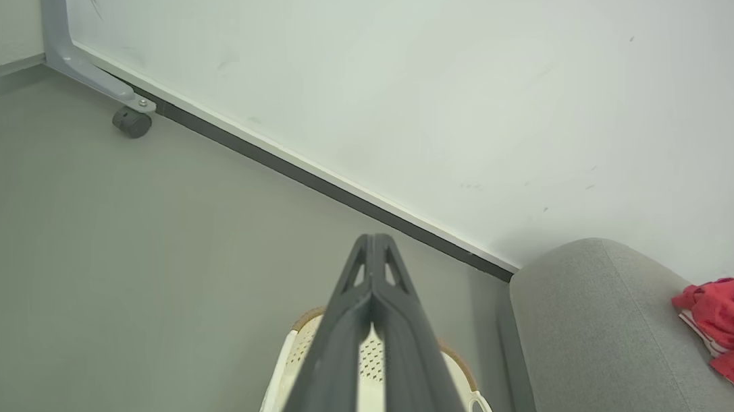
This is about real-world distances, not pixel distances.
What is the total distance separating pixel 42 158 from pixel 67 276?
243mm

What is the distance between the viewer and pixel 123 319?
0.438m

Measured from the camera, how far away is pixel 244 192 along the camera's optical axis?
2.313ft

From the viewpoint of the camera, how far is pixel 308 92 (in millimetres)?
671

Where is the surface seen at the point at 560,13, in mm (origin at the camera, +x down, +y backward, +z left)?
(-311, -535, -312)

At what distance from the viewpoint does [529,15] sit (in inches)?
21.38

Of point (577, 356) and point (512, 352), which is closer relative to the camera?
point (577, 356)

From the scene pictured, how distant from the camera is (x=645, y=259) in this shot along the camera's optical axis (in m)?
0.615

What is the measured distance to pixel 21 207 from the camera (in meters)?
0.475

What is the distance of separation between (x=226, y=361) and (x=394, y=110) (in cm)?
53.7

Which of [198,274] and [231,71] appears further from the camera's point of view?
[231,71]

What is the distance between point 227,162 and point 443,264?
1.900 feet

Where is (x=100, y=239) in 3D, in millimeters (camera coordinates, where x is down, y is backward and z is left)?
(52, -499, 416)

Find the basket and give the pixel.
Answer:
[478, 408]

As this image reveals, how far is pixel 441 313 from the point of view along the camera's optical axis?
0.732m

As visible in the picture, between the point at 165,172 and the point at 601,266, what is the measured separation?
84.8 cm

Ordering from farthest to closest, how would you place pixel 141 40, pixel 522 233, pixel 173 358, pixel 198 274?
1. pixel 522 233
2. pixel 141 40
3. pixel 198 274
4. pixel 173 358

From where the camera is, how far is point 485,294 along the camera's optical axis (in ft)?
2.787
